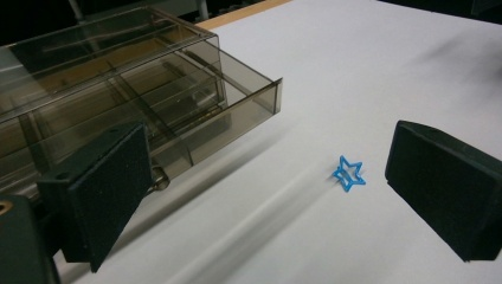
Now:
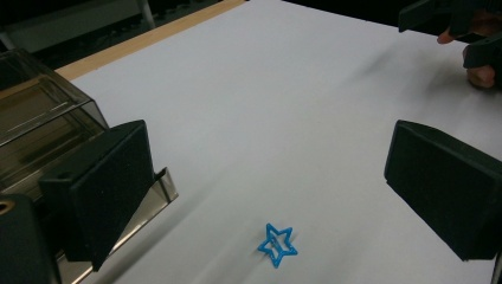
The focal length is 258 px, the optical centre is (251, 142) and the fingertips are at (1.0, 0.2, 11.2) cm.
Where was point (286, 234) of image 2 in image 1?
[356, 167]
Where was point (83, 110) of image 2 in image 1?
[208, 42]
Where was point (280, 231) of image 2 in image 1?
[351, 164]
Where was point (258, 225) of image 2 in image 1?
[330, 160]
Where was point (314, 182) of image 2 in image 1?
[380, 134]
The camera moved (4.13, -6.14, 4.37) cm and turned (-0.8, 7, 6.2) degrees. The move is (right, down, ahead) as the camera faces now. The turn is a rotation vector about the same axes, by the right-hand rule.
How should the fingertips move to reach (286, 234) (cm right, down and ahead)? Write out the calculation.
Match in image 1: (356, 167)
Lens distortion: small
With the camera's turn undone = (356, 167) rotated by (0.8, -7, -6.2) degrees = (323, 153)
Shift in y = 153 - 234 = -81 px
Pixels from centre = 153 - 142 = 11 px
Depth = (focal length * move down - pixels from centre * move ahead) / shift = (258 * (-6.14) - 11 * 4.37) / (-81) = (-1584.12 - 48.07) / (-81) = -1632.19 / (-81) = 20.2 cm
Right of the camera = (x - centre x) * depth / focal length = (286 - 251) * 20.2 / 258 = 2.7 cm
Down from the camera = (y - centre y) * depth / focal length = (234 - 142) * 20.2 / 258 = 7.2 cm
Offset = (right, down, depth) - fingertips = (2.7, 7.2, 20.2) - (1.0, 0.2, 11.2) = (1.7, 7.0, 9.0) cm
Is that point where the fingertips would close? no
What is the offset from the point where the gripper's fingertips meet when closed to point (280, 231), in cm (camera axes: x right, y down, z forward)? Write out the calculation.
Match in image 1: (351, 164)
Lens distortion: small
With the camera's turn undone = (351, 164) rotated by (0.8, -7, -6.2) degrees = (318, 151)
Shift in y = 151 - 231 = -80 px
Pixels from centre = 151 - 142 = 9 px
Depth = (focal length * move down - pixels from centre * move ahead) / shift = (258 * (-6.14) - 9 * 4.37) / (-80) = (-1584.12 - 39.33) / (-80) = -1623.45 / (-80) = 20.3 cm
Right of the camera = (x - centre x) * depth / focal length = (280 - 251) * 20.3 / 258 = 2.3 cm
Down from the camera = (y - centre y) * depth / focal length = (231 - 142) * 20.3 / 258 = 7.0 cm
Offset = (right, down, depth) - fingertips = (2.3, 7.0, 20.3) - (1.0, 0.2, 11.2) = (1.3, 6.8, 9.1) cm
Is that point where the fingertips would close? no
